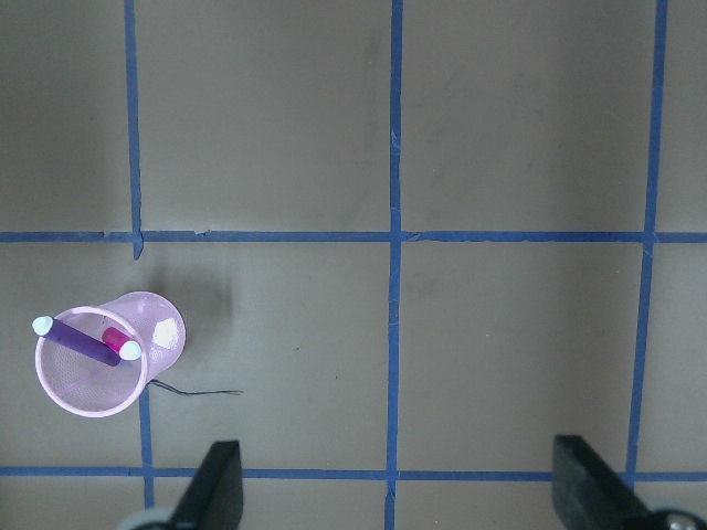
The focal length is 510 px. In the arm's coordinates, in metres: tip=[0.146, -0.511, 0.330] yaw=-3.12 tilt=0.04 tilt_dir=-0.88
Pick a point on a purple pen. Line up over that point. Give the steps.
Purple pen: at (50, 328)
Going straight down, the gripper lands at: (379, 305)
Error right in the image ≈ -0.238 m
Error up in the image ≈ 0.004 m
Image right, in the arm's axes = (cos(yaw), sin(yaw)) = (cos(-3.12), sin(-3.12)) = (-1.000, -0.022)
Image up, in the arm's axes = (-sin(yaw), cos(yaw)) = (0.022, -1.000)
Move = error right × image right + error up × image up = -0.238 × (-1.000, -0.022) + 0.004 × (0.022, -1.000) = (0.238, 0.001) m
Target = tip + move = (0.146, -0.511) + (0.238, 0.001) = (0.384, -0.510) m
Length of the move = √(0.238² + 0.001²) = 0.238 m
Lined up to begin with (within 0.02 m)? 0.238 ≥ 0.02, so no
